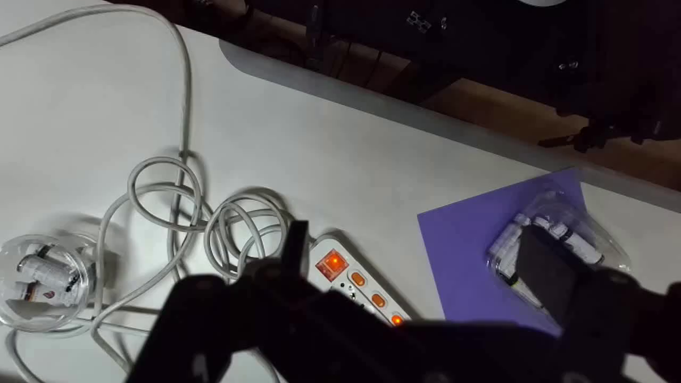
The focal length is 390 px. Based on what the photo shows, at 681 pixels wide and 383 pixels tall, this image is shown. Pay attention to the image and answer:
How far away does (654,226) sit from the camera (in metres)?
0.60

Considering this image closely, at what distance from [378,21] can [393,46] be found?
1.54 inches

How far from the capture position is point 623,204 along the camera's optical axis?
59.4cm

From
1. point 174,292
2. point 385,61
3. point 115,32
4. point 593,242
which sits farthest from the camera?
point 385,61

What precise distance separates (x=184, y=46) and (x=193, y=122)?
0.10m

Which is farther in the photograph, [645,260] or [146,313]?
[645,260]

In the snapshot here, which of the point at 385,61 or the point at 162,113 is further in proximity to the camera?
the point at 385,61

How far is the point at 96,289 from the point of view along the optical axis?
20.27 inches

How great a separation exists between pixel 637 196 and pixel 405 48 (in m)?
0.42

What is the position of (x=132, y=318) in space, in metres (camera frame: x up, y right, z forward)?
(-0.177, -0.294, 0.548)

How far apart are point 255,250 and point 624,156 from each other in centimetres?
102.1

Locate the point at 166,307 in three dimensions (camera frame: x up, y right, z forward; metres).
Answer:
(-0.029, -0.044, 0.099)

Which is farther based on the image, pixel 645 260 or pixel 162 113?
pixel 645 260

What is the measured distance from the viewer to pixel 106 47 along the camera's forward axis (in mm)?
516

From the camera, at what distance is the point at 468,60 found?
536 mm

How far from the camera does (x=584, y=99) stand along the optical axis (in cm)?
53.7

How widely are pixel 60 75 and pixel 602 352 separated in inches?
24.95

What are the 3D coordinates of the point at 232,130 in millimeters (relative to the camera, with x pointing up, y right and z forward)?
(87, -152, 540)

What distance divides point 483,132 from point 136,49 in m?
0.49

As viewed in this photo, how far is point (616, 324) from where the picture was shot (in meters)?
0.09

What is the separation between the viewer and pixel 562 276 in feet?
0.42

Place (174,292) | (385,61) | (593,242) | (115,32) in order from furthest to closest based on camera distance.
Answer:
1. (385,61)
2. (593,242)
3. (115,32)
4. (174,292)

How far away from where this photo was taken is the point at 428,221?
1.879 ft
